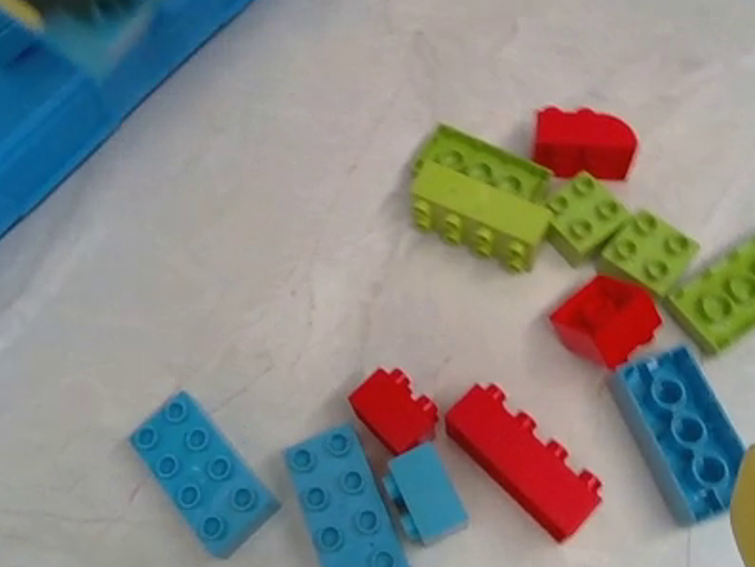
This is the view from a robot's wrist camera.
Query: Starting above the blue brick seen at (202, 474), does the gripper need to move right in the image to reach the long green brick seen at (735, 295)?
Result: yes
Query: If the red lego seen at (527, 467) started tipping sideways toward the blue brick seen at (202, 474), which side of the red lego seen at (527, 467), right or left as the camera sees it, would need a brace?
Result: left
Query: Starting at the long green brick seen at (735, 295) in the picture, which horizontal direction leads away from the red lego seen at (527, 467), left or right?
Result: right
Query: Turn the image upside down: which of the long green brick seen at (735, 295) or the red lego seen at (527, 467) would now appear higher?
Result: the red lego
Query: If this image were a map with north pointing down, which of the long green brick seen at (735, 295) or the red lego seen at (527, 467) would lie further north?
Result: the red lego
